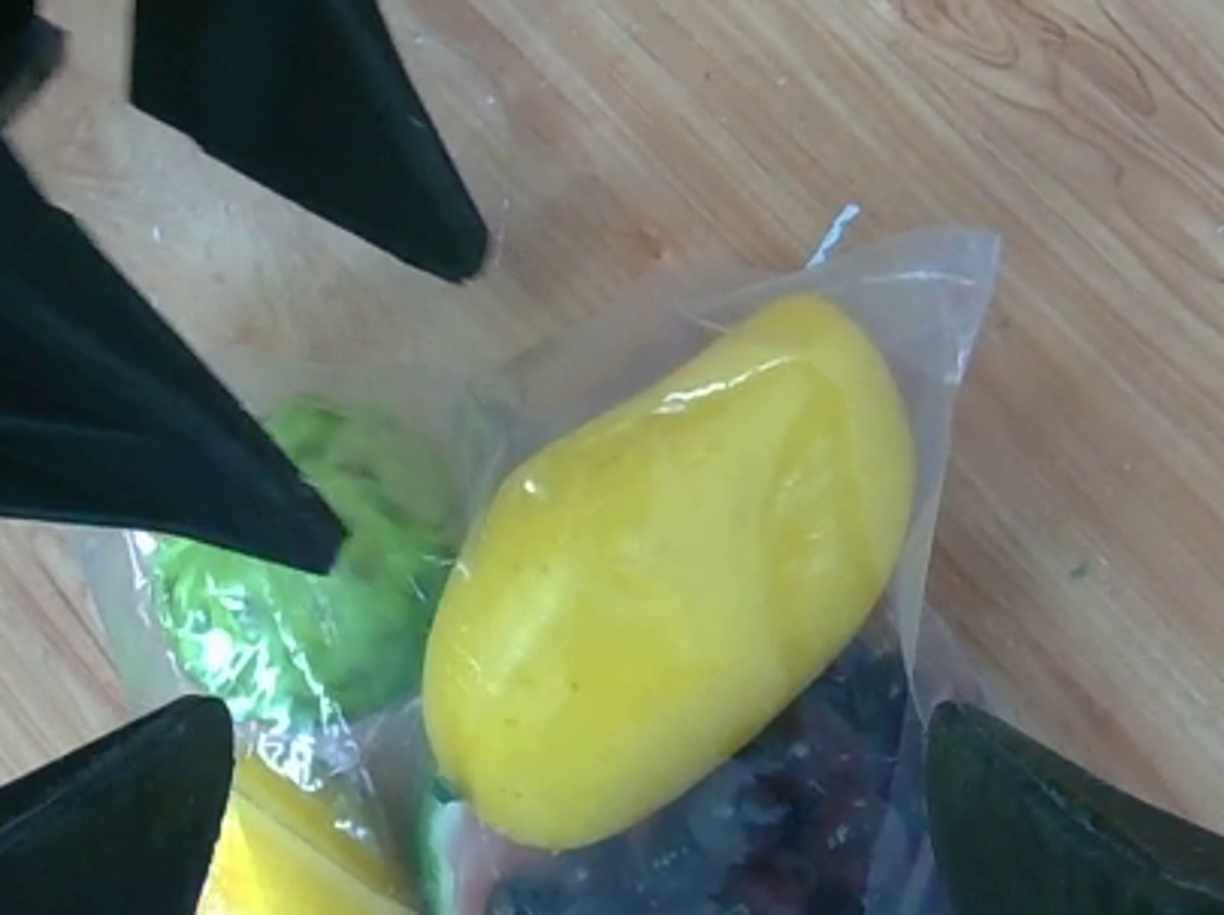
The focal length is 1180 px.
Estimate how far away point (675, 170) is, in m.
0.32
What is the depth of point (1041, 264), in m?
0.30
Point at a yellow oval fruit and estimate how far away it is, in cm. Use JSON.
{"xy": [678, 563], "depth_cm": 20.8}
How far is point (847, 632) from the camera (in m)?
0.22
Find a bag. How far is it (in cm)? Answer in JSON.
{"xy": [874, 859], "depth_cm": 21.3}
